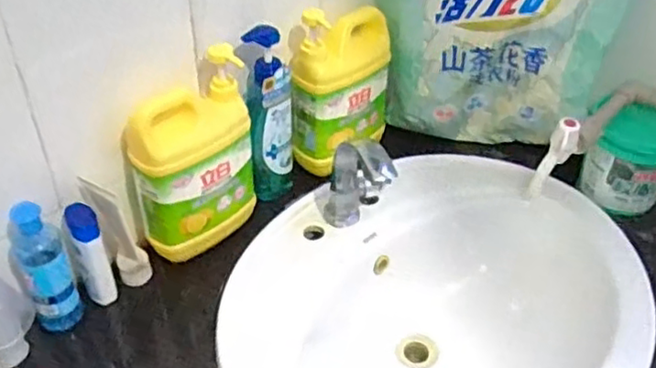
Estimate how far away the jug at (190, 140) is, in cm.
79.1
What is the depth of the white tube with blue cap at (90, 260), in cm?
75.7
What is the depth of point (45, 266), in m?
0.70
